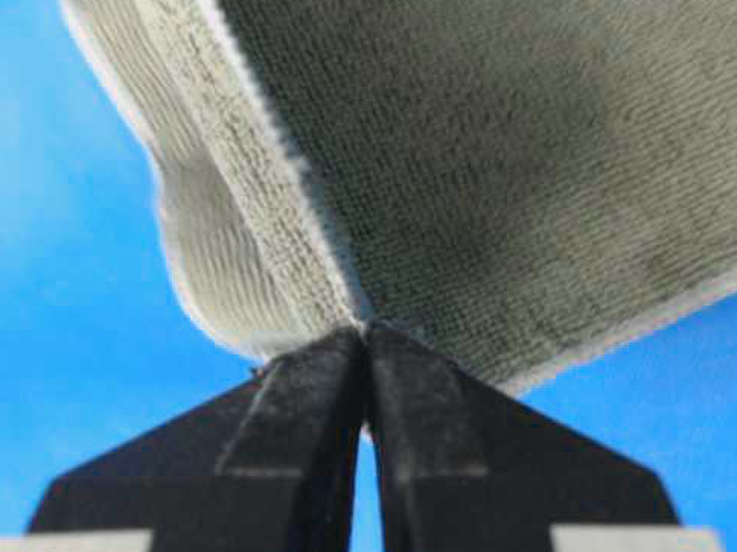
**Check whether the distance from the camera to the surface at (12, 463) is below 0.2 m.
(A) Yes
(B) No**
B

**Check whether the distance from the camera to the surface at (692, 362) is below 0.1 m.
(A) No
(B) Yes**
A

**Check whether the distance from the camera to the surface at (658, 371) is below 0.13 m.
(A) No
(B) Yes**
A

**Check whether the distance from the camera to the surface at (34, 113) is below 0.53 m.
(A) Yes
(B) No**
A

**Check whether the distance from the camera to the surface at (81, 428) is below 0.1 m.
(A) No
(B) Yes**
A

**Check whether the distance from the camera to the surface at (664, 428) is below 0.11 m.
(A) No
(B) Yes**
A

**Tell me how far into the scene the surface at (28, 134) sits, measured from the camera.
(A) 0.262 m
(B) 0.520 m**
A

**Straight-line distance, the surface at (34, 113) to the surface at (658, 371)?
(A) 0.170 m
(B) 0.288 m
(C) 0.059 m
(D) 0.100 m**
A

